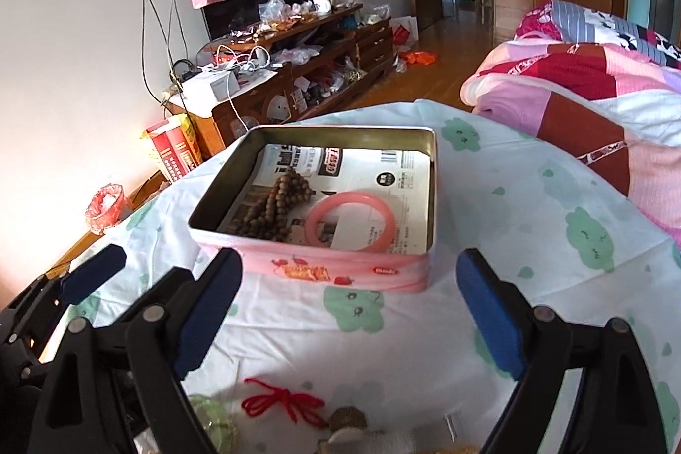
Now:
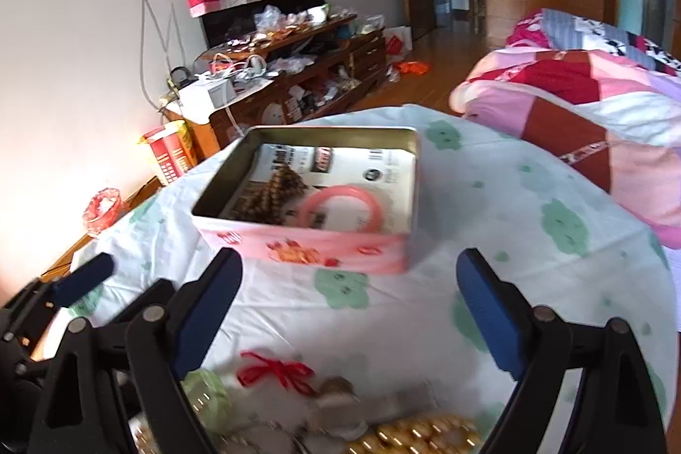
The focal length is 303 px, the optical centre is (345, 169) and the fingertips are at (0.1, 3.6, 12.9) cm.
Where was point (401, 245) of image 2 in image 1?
[420, 265]
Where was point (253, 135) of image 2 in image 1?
[256, 134]
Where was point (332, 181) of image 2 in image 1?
[341, 186]
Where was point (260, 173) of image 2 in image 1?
[264, 176]
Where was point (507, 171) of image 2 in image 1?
[529, 176]
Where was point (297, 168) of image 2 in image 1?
[304, 171]
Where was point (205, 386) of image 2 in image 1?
[207, 415]
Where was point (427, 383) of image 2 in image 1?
[446, 417]
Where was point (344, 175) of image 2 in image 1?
[355, 179]
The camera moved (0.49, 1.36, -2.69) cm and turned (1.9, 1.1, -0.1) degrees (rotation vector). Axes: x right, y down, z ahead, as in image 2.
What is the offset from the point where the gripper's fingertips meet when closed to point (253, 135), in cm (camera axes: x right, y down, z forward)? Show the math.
Match in image 1: (256, 134)
Lens distortion: small
Without the rotation = (256, 134) rotated by (-1.9, -1.1, 0.1) degrees = (250, 144)
Disparity in y = 144 - 135 = 9 px, too small to triangulate
Estimated depth ≈ 35.4 cm
Right of the camera ≈ -11.1 cm
Down from the camera ≈ -4.2 cm
From the fingertips = (right, down, depth) - fingertips = (-11.1, -4.2, 35.4) - (0.1, 3.6, 12.9) = (-11.2, -7.8, 22.5) cm
Would the fingertips close on that exact spot? no
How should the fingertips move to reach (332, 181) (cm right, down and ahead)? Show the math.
Match in image 1: (341, 186)
Lens distortion: small
Without the rotation = (341, 186) rotated by (-1.9, -1.1, 0.1) degrees = (335, 196)
Disparity in y = 196 - 181 = 15 px
Pixels from centre = 196 - 169 = 27 px
Depth = (focal length · move down - pixels from centre · move ahead) / disparity = (303 · 1.36 - 27 · (-2.69)) / 15 = (412.08 - (-72.63)) / 15 = 484.71 / 15 = 32.3 cm
Right of the camera = (x - centre x) · depth / focal length = (332 - 345) · 32.3 / 303 = -1.4 cm
Down from the camera = (y - centre y) · depth / focal length = (181 - 169) · 32.3 / 303 = 1.3 cm
From the fingertips = (right, down, depth) - fingertips = (-1.4, 1.3, 32.3) - (0.1, 3.6, 12.9) = (-1.5, -2.3, 19.4) cm
Would the fingertips close on that exact spot? no
